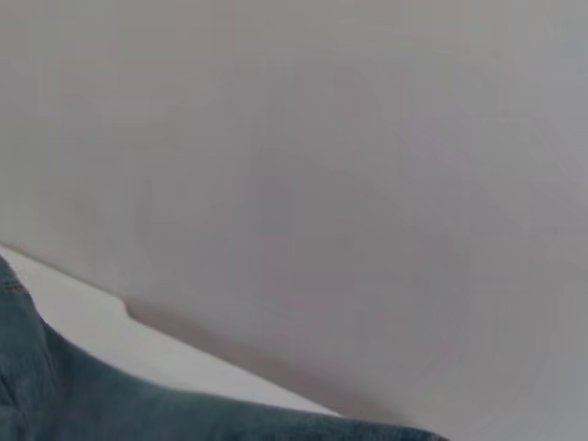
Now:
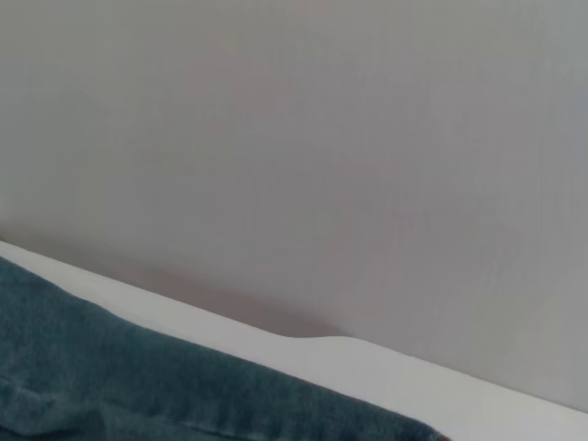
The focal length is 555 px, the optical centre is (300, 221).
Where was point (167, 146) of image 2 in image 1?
[278, 260]
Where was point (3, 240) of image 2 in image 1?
[137, 318]
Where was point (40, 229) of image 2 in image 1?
[169, 312]
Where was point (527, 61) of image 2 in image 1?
[562, 227]
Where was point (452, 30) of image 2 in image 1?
[503, 200]
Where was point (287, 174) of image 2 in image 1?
[371, 289]
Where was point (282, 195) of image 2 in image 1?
[367, 305]
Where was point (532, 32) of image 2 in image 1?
[565, 207]
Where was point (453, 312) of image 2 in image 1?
[508, 416]
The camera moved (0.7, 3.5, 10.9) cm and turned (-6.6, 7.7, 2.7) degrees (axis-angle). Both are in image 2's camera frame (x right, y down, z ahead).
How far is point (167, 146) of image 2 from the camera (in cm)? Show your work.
Same point in image 1: (278, 260)
Lens distortion: small
Corrected for the turn = (278, 260) rotated by (6.6, -7.7, -2.7) degrees = (203, 199)
Shift in y = 199 - 146 = 53 px
Pixels from centre = 199 - 221 = -22 px
Depth = (focal length * move down - pixels from centre * move ahead) / shift = (555 * 3.5 - (-22) * 10.9) / 53 = (1942.5 - (-239.8)) / 53 = 2182.3 / 53 = 41.2 cm
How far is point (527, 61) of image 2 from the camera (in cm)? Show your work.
Same point in image 1: (562, 227)
Lens distortion: small
Corrected for the turn = (562, 227) rotated by (6.6, -7.7, -2.7) degrees = (476, 154)
Shift in y = 154 - 61 = 93 px
Pixels from centre = 154 - 221 = -67 px
Depth = (focal length * move down - pixels from centre * move ahead) / shift = (555 * 3.5 - (-67) * 10.9) / 93 = (1942.5 - (-730.3)) / 93 = 2672.8 / 93 = 28.7 cm
